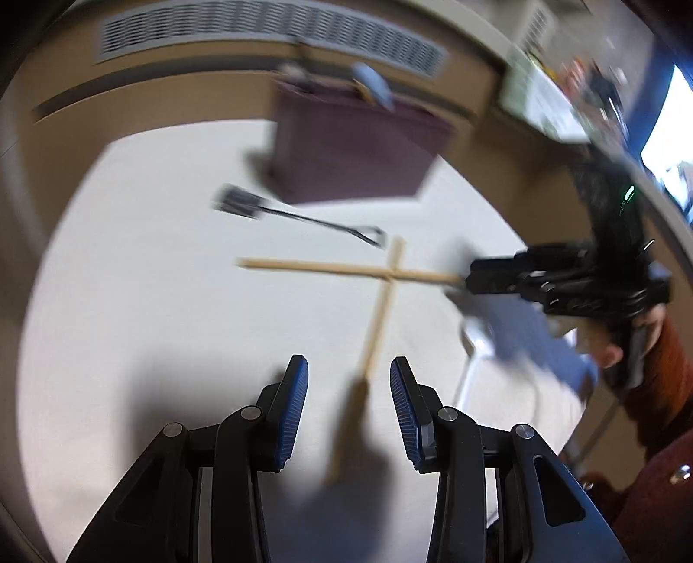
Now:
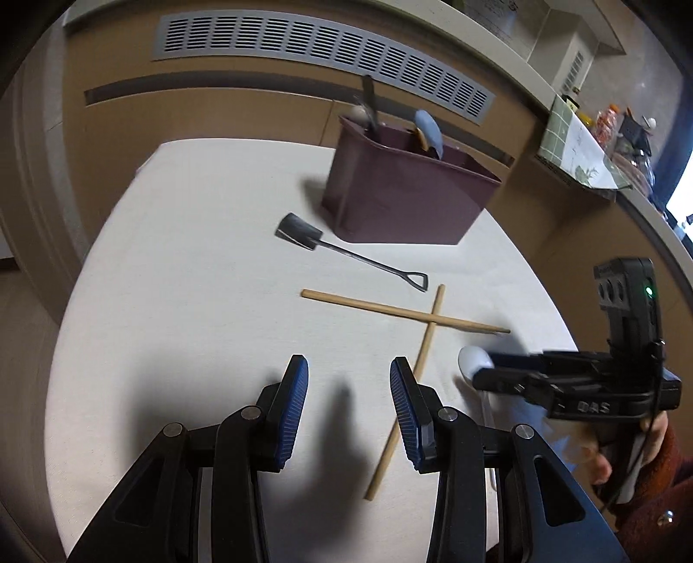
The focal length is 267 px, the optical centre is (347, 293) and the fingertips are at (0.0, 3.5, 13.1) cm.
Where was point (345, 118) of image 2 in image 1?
[280, 81]
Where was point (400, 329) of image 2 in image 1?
[356, 289]
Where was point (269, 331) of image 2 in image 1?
[213, 309]
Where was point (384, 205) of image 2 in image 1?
[330, 162]
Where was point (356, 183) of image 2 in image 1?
[295, 143]
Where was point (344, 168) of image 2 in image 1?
[284, 132]
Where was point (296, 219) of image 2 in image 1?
[234, 189]
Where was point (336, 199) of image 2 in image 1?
[280, 165]
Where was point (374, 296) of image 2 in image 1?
[324, 256]
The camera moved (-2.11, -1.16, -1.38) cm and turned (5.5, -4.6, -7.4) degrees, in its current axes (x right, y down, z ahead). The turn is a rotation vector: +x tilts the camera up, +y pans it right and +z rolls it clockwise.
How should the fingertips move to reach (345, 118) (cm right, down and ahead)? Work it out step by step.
In image 1: (280, 81)
Lens distortion: too large to triangulate
Estimated depth ≈ 21.3 cm
Right of the camera ≈ -0.2 cm
Down from the camera ≈ -16.6 cm
Offset = (right, down, depth) − fingertips = (-0.2, -16.6, 21.3) − (0.0, 3.5, 13.1) = (-0.2, -20.1, 8.2) cm
Between the fingers? no
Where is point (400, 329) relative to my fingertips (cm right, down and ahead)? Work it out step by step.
In image 1: (356, 289)
Lens distortion: small
With the camera's turn undone = (356, 289) rotated by (-5.5, 4.6, 7.4) degrees = (376, 317)
Shift in x = 376 − 400 = -24 px
Pixels from centre = 376 − 347 = 29 px
Depth = (focal length × move right − pixels from centre × move ahead) / shift = (267 × (-2.11) − 29 × (-1.38)) / (-24) = (-563.37 − (-40.02)) / (-24) = -523.35 / (-24) = 21.8 cm
Right of the camera ≈ 4.5 cm
Down from the camera ≈ 3.0 cm
Offset = (right, down, depth) − fingertips = (4.5, 3.0, 21.8) − (0.0, 3.5, 13.1) = (4.5, -0.5, 8.7) cm
Between the fingers? no
